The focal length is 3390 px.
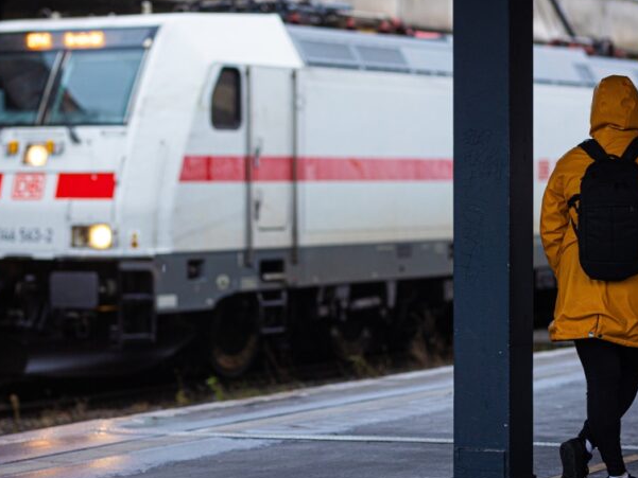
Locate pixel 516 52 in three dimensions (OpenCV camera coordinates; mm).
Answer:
(858, -812, 14736)

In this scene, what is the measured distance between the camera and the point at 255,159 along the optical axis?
3165 centimetres

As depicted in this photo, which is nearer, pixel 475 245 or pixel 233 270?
pixel 475 245

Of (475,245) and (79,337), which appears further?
(79,337)

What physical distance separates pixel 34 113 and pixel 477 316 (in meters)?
17.6

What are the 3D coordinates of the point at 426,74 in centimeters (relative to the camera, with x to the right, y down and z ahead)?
(115, -176, 3634)

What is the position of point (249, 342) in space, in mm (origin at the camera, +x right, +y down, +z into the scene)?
(-684, 1031, 33600)

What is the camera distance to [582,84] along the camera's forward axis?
1624 inches

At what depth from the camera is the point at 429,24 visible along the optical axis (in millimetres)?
53176

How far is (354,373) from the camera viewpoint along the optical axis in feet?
113

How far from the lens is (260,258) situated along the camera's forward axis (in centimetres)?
3197

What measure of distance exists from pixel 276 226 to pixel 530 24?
17280 millimetres

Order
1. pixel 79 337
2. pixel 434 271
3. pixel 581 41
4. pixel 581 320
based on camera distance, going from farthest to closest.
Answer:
pixel 581 41
pixel 434 271
pixel 79 337
pixel 581 320

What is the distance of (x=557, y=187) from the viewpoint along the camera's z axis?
14.5 m

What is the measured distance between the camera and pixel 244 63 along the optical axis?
31.4 meters

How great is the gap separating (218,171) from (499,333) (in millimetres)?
16425

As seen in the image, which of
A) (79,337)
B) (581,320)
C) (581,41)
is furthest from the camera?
(581,41)

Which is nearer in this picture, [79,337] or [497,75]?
[497,75]

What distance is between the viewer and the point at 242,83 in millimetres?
31367

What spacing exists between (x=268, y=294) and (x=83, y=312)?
9.36 ft

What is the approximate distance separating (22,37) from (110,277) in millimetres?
3728

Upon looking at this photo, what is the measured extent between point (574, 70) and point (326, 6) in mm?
7019

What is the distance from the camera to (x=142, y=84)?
99.2ft
